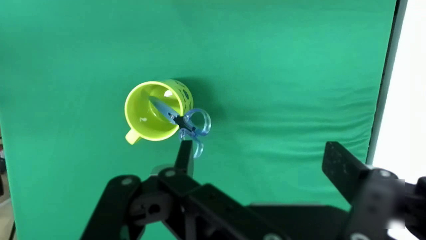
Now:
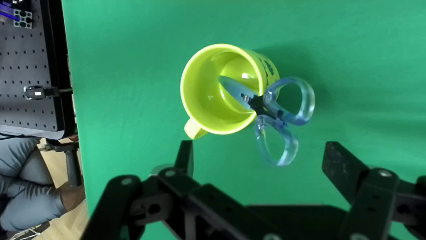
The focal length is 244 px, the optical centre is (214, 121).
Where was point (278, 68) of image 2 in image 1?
[191, 92]
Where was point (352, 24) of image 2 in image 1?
[236, 69]
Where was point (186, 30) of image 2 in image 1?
[121, 58]
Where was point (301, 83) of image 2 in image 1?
[203, 112]
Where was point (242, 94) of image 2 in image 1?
[169, 113]
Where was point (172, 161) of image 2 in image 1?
[108, 162]
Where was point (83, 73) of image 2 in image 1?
[11, 85]
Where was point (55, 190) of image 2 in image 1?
out of view
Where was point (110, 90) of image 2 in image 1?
[45, 102]
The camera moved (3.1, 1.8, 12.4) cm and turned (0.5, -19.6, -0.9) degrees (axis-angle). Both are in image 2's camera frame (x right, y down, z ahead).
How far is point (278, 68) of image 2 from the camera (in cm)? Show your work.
Same point in image 1: (191, 92)
Lens distortion: small
Without the rotation = (191, 92) rotated by (-0.5, 19.6, 0.9) degrees = (276, 94)
Parallax in y = 94 - 68 = 26 px
Pixels from centre = 94 - 121 = -27 px
Depth = (focal length * move down - pixels from centre * move ahead) / parallax = (244 * 1.8 - (-27) * 12.4) / 26 = (439.2 - (-334.8)) / 26 = 774 / 26 = 29.8 cm
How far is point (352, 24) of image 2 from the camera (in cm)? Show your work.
Same point in image 1: (236, 69)
Lens distortion: small
Without the rotation = (236, 69) rotated by (-0.5, 19.6, 0.9) degrees = (327, 67)
Parallax in y = 67 - 24 = 43 px
Pixels from centre = 67 - 121 = -54 px
Depth = (focal length * move down - pixels from centre * move ahead) / parallax = (244 * 1.8 - (-54) * 12.4) / 43 = (439.2 - (-669.6)) / 43 = 1108.8 / 43 = 25.8 cm
